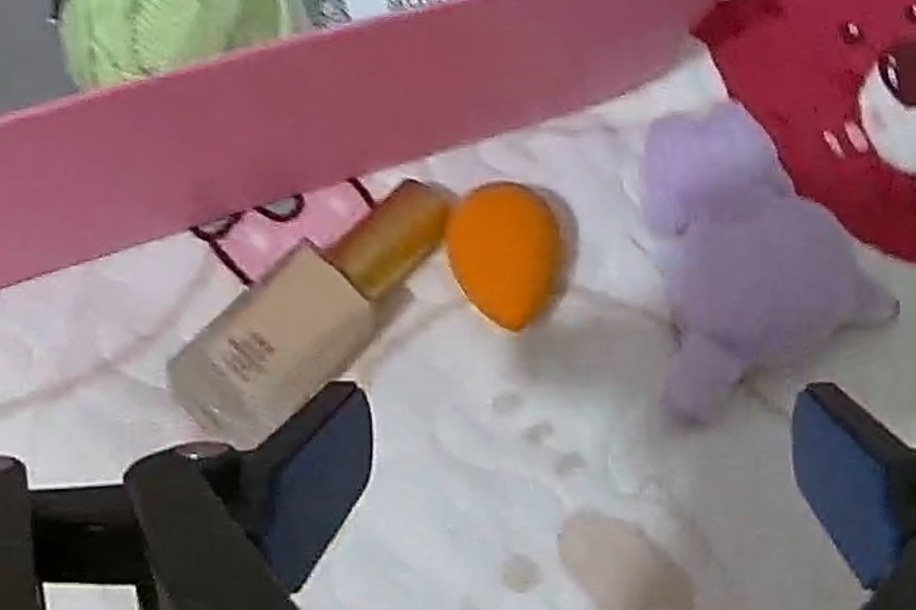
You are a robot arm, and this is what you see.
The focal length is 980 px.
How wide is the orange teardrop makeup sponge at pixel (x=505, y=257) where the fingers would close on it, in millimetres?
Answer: 44 mm
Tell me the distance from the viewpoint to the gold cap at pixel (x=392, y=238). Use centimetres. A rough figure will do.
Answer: 33 cm
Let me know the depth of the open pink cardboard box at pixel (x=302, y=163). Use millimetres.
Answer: 318 mm
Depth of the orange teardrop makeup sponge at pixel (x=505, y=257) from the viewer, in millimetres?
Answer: 333 mm
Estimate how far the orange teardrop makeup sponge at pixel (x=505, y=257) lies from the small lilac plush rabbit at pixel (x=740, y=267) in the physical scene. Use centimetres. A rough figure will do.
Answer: 11 cm
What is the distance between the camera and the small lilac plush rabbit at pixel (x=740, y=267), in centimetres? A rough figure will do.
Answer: 39 cm
